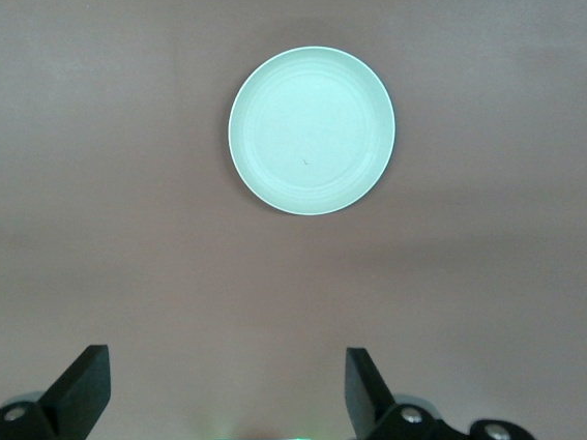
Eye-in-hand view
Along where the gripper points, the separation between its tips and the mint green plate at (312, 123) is 41.2 centimeters.
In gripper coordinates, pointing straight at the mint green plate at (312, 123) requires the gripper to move up.
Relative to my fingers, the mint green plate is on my right.
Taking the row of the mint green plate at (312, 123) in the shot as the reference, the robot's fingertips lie below it.
